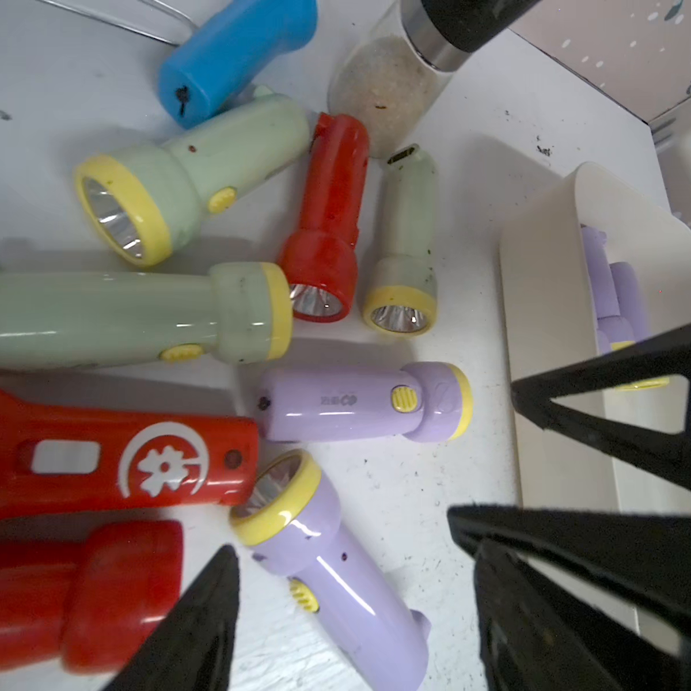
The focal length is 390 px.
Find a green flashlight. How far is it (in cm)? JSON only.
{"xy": [148, 190], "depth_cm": 15.6}
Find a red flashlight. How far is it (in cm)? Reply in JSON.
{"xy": [317, 260], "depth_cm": 19.6}
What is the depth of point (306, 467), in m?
0.171
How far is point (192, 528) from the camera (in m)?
0.180
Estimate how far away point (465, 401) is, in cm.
22.4
